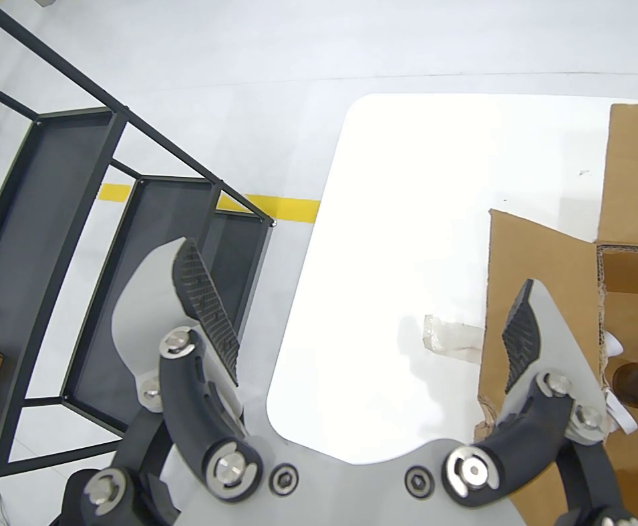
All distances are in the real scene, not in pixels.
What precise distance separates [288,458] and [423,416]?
0.407 metres

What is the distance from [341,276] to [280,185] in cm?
92.7

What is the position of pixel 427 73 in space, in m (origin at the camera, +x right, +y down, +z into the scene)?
(0.438, -0.772, 1.238)

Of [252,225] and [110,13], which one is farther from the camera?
[110,13]

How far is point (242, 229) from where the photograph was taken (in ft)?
4.148

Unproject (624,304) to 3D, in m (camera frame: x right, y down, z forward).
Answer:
(0.377, 0.052, 0.352)

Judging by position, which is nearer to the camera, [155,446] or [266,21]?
[155,446]

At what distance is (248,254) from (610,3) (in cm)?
172.0

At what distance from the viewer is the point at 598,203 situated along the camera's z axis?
39.5 cm

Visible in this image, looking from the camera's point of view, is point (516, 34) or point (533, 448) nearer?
point (533, 448)

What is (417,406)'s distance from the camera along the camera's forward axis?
412 mm

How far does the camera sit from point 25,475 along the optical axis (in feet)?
4.722

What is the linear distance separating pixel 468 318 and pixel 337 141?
3.477 feet

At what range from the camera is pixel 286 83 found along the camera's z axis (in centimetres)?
148.0

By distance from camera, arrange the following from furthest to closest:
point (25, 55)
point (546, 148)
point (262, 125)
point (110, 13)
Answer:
point (25, 55)
point (110, 13)
point (262, 125)
point (546, 148)

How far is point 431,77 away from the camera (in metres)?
1.227

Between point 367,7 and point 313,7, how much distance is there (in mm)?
296

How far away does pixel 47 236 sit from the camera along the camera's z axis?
2.306 ft

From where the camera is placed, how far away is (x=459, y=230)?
0.454m

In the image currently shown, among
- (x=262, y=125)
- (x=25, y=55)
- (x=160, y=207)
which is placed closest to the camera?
(x=160, y=207)

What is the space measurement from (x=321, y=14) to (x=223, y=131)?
2.518 feet

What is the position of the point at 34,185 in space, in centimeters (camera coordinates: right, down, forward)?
(-69.1, -18.7, 79.1)

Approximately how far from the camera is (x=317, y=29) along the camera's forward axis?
1.510 m
